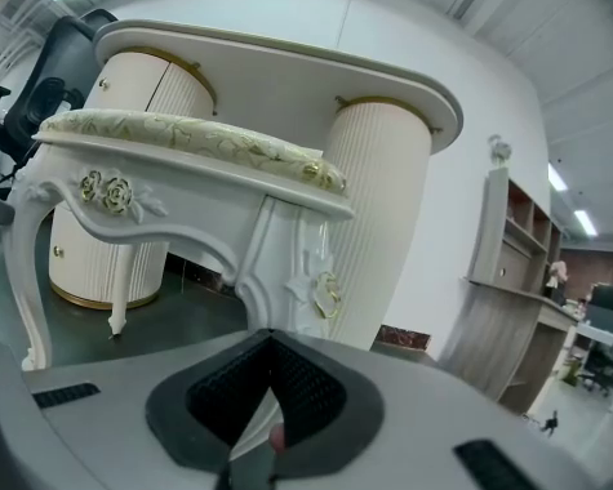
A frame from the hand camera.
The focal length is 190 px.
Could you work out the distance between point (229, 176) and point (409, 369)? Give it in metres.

Roughly 0.136 metres in a straight line.

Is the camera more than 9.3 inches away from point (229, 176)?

no

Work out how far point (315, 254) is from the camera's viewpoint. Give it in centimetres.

The camera is 11.9 centimetres from point (315, 254).

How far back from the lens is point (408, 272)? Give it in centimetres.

92.4 centimetres or so.

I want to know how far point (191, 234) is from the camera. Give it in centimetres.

It's about 11.3 centimetres away.

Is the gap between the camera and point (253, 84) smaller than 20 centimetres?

no

